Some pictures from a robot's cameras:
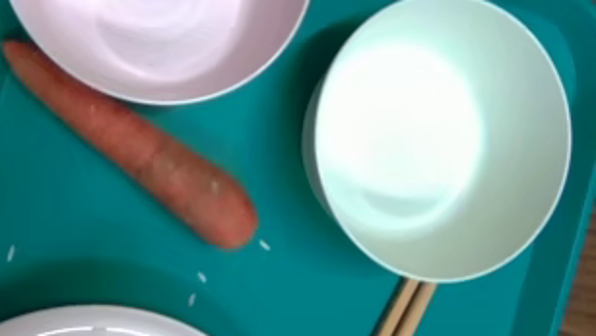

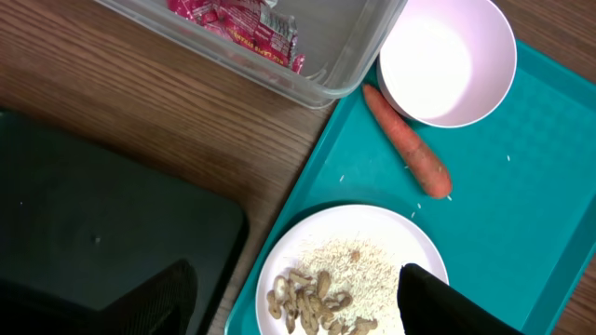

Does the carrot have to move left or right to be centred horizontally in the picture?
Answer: left
